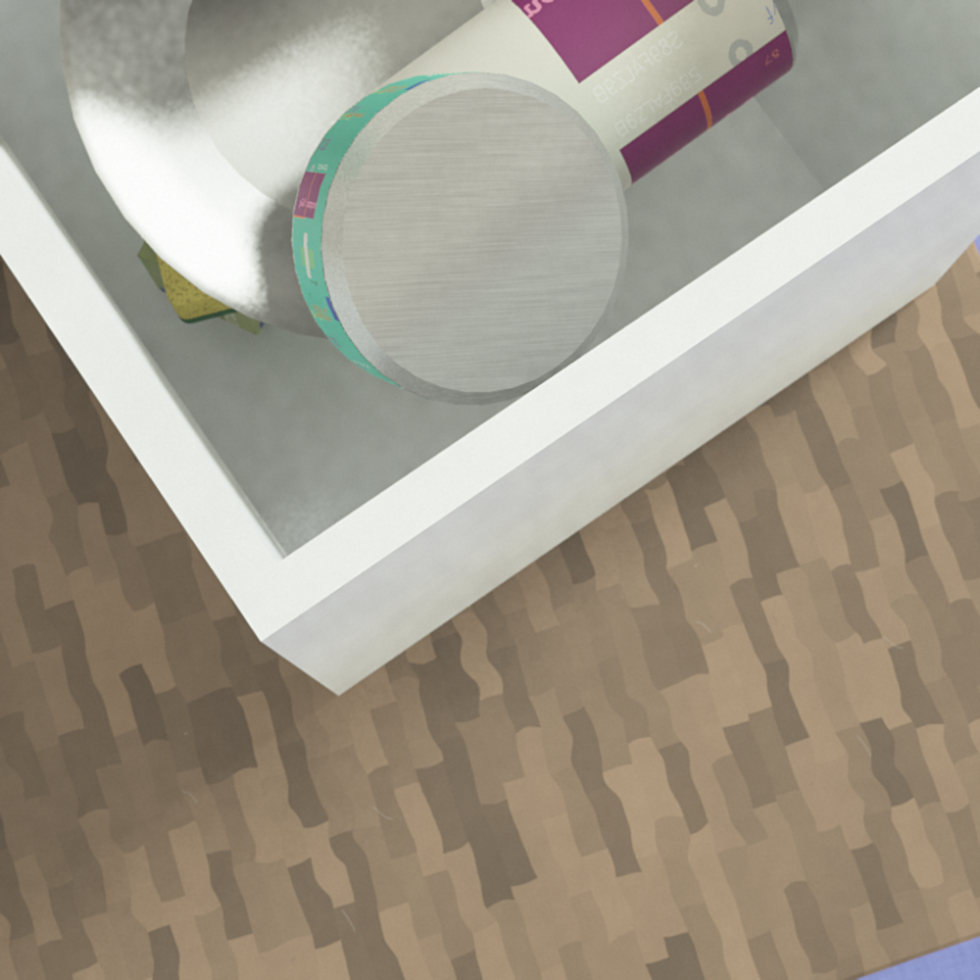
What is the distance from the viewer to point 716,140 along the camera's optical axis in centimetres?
64.1

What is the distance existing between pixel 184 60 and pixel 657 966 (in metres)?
0.333

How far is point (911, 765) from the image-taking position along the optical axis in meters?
0.606

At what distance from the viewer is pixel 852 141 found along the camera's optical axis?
59.0cm

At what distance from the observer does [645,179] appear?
0.638 meters

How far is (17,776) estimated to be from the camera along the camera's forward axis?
1.979 ft

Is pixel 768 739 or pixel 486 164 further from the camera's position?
pixel 768 739

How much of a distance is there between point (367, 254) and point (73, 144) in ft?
0.811

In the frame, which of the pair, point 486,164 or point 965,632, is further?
point 965,632

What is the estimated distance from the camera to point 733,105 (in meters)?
0.507

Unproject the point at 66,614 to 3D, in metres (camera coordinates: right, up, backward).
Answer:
(-0.148, -0.044, -0.613)

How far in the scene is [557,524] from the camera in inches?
22.05

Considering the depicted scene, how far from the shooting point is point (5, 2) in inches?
25.53

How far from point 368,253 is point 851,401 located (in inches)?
9.90

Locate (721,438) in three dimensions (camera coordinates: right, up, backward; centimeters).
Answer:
(8.3, 1.8, -62.5)

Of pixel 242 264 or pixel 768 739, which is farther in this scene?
pixel 768 739

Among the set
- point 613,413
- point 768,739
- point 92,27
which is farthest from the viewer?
point 768,739

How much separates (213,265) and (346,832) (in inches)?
8.06

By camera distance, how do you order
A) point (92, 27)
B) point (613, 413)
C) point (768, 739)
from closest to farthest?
point (613, 413) < point (92, 27) < point (768, 739)

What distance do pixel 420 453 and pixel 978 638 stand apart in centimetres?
20.6

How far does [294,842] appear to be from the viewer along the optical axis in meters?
0.600

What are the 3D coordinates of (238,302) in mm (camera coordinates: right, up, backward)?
(-74, 55, -517)

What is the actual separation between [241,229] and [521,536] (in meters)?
0.125
